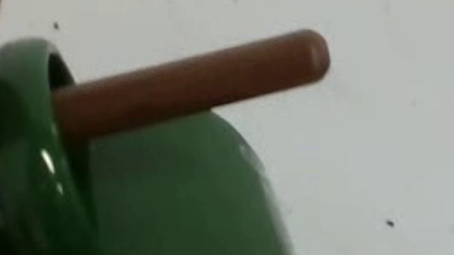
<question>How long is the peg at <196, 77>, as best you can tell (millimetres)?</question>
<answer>~47mm</answer>
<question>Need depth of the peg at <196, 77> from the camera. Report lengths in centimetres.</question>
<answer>~17.5cm</answer>
